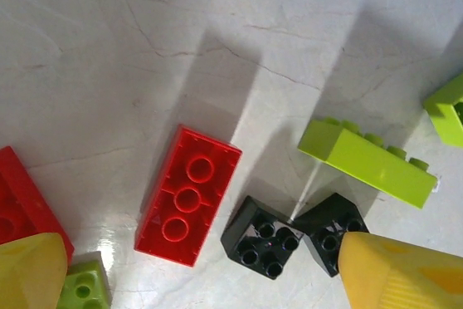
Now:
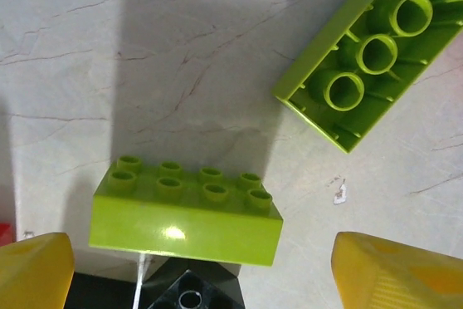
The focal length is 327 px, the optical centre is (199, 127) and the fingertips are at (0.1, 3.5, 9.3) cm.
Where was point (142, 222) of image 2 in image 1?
[366, 154]
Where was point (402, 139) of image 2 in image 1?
out of view
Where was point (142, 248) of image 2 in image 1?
[355, 173]
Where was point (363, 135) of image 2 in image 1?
out of view
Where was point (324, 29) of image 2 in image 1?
[460, 77]
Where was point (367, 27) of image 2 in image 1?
out of view
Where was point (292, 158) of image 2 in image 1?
[416, 151]
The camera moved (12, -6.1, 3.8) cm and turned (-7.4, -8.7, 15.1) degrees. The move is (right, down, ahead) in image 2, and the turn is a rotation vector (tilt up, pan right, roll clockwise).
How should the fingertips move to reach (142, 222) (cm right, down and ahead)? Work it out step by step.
Match in image 1: (366, 154)
Lens distortion: small
Without the rotation = (366, 154) rotated by (7.4, 8.7, -15.1) degrees = (431, 57)
Disparity in x = 431 - 142 = 289 px
Pixels from centre = 431 - 199 = 232 px
Depth = (focal length * move right - pixels from centre * move ahead) / disparity = (327 * 12 - 232 * 3.8) / 289 = (3924 - 881.6) / 289 = 3042.4 / 289 = 10.5 cm
Right of the camera = (x - centre x) * depth / focal length = (142 - 199) * 10.5 / 327 = -1.8 cm
Down from the camera = (y - centre y) * depth / focal length = (222 - 127) * 10.5 / 327 = 3.1 cm
Offset = (right, down, depth) - fingertips = (-1.8, 3.1, 10.5) - (0.1, 3.5, 9.3) = (-1.9, -0.4, 1.2) cm
Would the fingertips close on that exact spot? maybe
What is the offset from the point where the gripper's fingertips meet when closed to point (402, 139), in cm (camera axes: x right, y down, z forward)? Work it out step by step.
Match in image 1: out of view, so can't triangulate
Estimated depth: about 13.9 cm
Right of the camera = (x - centre x) * depth / focal length = (402 - 199) * 13.9 / 327 = 8.6 cm
Down from the camera = (y - centre y) * depth / focal length = (139 - 127) * 13.9 / 327 = 0.5 cm
Offset = (right, down, depth) - fingertips = (8.6, 0.5, 13.9) - (0.1, 3.5, 9.3) = (8.5, -3.0, 4.6) cm
Would the fingertips close on that exact spot? no
